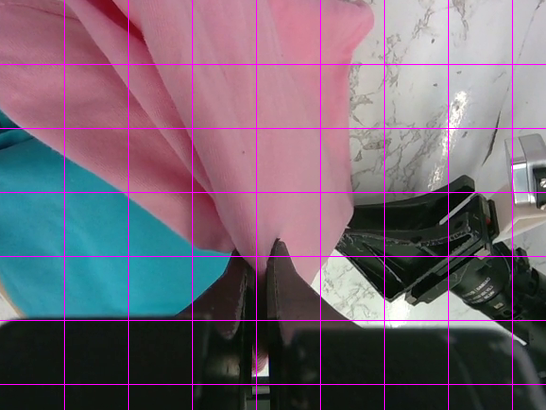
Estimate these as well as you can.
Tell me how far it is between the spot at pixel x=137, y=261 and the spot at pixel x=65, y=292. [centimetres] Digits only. 5.9
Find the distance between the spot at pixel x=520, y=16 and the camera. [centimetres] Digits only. 31.4
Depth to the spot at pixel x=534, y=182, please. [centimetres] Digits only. 25.4
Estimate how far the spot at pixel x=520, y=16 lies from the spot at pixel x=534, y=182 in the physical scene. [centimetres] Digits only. 16.1
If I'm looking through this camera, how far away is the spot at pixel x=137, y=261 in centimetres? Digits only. 27.1
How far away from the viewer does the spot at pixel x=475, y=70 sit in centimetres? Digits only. 32.8
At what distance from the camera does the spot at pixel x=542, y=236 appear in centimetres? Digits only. 41.6
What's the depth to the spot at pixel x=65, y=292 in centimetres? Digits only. 27.1
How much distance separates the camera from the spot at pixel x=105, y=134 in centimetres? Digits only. 15.2
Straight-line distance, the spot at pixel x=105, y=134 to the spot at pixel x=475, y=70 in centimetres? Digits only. 31.9
